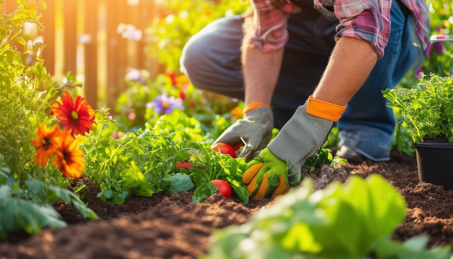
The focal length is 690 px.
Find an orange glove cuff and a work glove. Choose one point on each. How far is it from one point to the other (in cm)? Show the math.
Orange glove cuff: pixel (324, 109), depth ≈ 146.3 cm
Work glove: pixel (291, 149), depth ≈ 146.7 cm
Offset in the image plane ≈ 11.1 cm
Depth offset = 146.7 - 146.3 = 0.4 cm
Total distance = √(offset in the image plane² + depth offset²) = √(11.1² + 0.4²) = 11.1 cm
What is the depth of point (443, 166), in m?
1.43
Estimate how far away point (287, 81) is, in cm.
207.7
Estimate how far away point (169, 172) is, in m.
1.47
